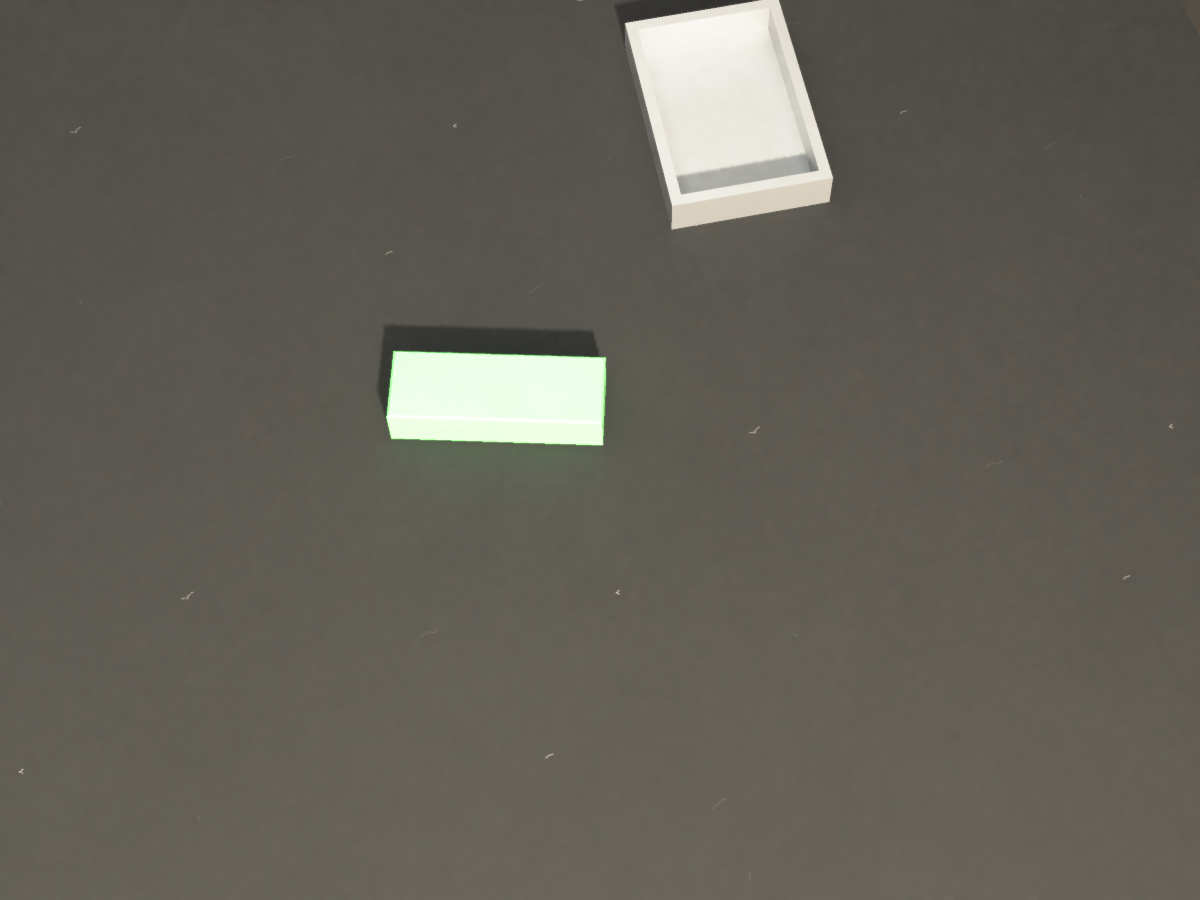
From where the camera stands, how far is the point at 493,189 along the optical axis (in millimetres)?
803

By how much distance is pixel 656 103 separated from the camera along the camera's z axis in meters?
0.800

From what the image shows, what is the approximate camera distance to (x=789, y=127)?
0.811m

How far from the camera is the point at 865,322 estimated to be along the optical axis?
77.1cm

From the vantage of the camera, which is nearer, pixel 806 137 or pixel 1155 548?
pixel 1155 548

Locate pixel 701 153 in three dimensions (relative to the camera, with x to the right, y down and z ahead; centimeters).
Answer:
(4.1, -12.1, 80.5)

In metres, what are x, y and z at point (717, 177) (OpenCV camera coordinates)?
(0.048, -0.110, 0.800)

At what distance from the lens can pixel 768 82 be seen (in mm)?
821

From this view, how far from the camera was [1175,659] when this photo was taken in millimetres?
705

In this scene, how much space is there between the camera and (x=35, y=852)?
0.680 meters

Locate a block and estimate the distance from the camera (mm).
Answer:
[497, 397], 737 mm

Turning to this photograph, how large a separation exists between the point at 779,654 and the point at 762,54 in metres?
0.267

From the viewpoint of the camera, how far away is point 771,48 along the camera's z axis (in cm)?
82.9

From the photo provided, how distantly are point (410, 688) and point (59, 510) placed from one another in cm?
15.3

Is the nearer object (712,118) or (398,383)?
(398,383)

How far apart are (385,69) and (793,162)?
0.581ft

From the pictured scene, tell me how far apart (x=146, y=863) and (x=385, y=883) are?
8.3 cm

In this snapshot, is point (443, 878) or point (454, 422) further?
point (454, 422)
